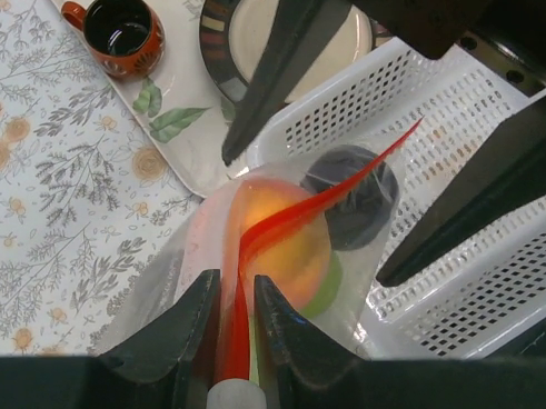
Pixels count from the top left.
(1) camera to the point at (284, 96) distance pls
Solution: About 15.1 centimeters from the camera.
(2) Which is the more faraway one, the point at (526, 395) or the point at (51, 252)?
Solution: The point at (51, 252).
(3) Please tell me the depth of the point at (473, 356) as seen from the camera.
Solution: 35.7 centimeters or so.
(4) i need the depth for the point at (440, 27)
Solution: The camera is 15.4 centimeters from the point at (440, 27).
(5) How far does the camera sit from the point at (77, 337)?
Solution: That's 44.3 centimeters.
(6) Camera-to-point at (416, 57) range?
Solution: It's 44.3 centimeters away.
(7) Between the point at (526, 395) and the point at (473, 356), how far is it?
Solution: Roughly 37.1 centimeters.
